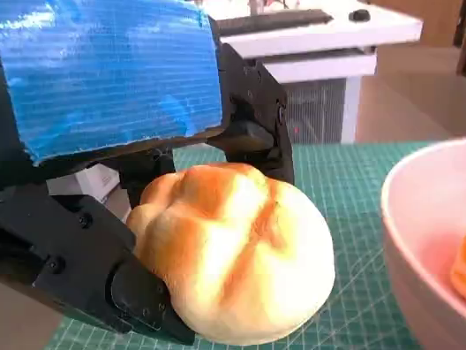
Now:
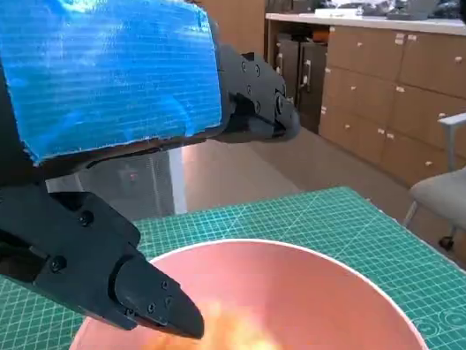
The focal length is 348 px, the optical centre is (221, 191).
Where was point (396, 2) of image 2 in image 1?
out of view
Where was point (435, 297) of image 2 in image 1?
out of view
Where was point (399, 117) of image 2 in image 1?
out of view
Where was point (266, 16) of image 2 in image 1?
out of view
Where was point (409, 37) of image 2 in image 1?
out of view
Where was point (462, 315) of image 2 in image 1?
out of view
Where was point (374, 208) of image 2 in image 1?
out of view
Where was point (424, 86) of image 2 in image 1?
out of view
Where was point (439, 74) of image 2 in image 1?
out of view
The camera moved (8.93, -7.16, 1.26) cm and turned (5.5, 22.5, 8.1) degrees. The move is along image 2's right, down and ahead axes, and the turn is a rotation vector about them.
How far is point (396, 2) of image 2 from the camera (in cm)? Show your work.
Same point in image 1: out of view, so can't triangulate
Depth by eye ≈ 211.9 cm
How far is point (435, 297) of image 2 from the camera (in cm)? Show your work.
Same point in image 1: out of view, so can't triangulate
Depth by eye ≈ 34.4 cm
